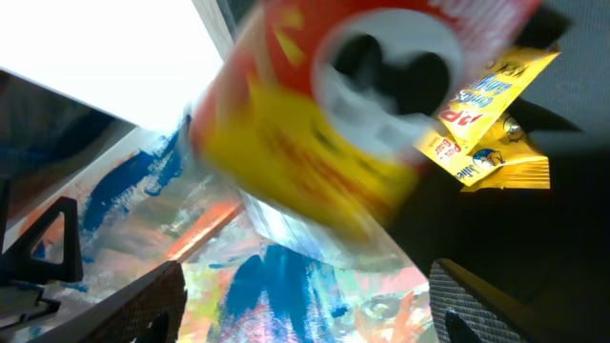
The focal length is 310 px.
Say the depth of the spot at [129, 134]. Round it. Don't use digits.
Forty-five inches.
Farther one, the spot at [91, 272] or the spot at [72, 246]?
The spot at [91, 272].
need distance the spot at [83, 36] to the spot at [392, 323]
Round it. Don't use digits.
Fifty-one inches.
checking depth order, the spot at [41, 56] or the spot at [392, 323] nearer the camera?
The spot at [41, 56].
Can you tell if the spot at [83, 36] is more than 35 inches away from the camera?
No.
